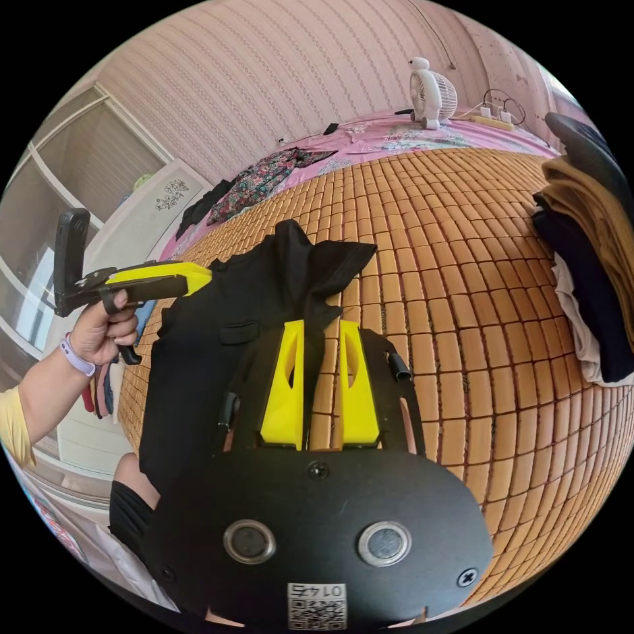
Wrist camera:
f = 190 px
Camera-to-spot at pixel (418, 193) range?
Roughly 24.3 cm from the viewpoint.

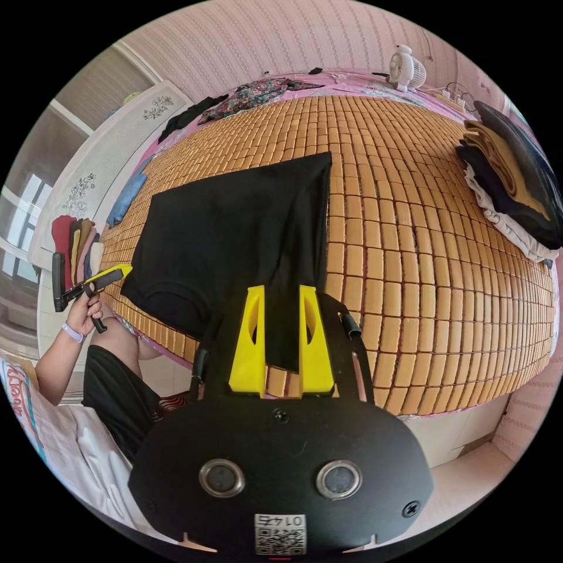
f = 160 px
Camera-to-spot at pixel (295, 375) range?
Roughly 16.8 cm from the viewpoint.

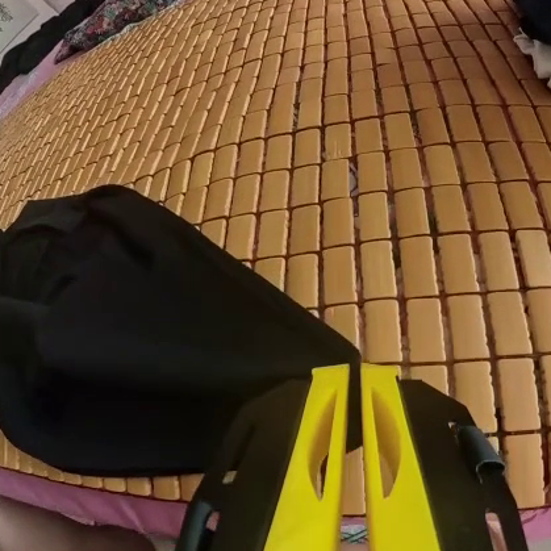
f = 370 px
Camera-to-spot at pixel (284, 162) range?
Roughly 27.8 cm from the viewpoint.

